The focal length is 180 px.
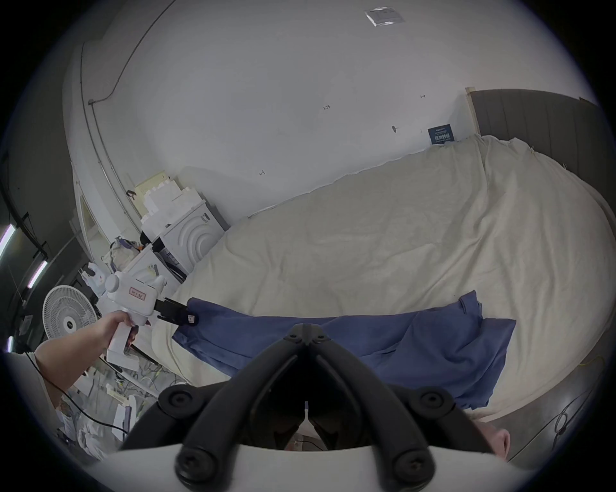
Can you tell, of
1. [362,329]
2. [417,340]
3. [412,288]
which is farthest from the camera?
[412,288]

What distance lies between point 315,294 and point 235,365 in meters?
0.237

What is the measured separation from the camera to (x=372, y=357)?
23.0 centimetres

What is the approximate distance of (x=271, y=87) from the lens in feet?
2.892

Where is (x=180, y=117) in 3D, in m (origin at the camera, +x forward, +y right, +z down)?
(1.066, -1.119, -1.133)

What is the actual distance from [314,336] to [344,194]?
0.784 meters

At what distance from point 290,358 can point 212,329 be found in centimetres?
36.4

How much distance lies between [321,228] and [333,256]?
6.87 inches

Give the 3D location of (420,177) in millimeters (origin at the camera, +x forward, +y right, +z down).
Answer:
(588, 434, -266)

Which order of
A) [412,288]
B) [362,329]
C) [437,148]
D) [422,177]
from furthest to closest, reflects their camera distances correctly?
[437,148] > [422,177] > [412,288] > [362,329]

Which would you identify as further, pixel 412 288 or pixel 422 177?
pixel 422 177

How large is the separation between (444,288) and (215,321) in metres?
0.467

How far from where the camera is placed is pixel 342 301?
357mm

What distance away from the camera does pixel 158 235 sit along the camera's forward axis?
3.280ft

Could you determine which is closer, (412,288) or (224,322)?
(412,288)

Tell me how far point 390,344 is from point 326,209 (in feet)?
1.967

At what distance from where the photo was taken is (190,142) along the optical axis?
121.1 cm

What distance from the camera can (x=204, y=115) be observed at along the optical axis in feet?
3.449

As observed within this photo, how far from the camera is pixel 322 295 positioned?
0.394 m

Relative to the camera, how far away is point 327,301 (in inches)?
14.70

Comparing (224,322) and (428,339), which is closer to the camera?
(428,339)

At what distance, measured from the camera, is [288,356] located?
0.237ft

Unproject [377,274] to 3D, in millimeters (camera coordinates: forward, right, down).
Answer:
(366, 146, 58)
